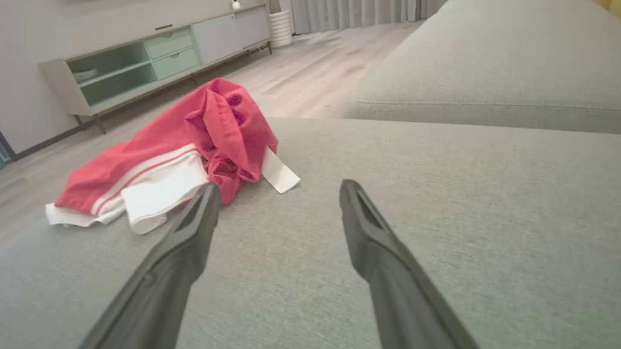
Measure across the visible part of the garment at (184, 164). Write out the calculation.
True size ≈ 21.4 cm
Edge pixels: (99, 222), (261, 113)
Apparent size = √((261 - 99)² + (222 - 113)²) = 195 px
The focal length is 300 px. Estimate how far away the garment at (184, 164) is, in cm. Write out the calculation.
Depth = focal length × true size / apparent size = 300 × 21.4 / 195 = 32.9 cm
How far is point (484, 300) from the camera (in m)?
0.161
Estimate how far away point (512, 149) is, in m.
0.279
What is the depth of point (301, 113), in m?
1.512
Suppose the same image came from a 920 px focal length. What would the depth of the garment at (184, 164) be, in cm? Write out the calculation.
Depth = focal length × true size / apparent size = 920 × 21.4 / 195 = 101.0 cm
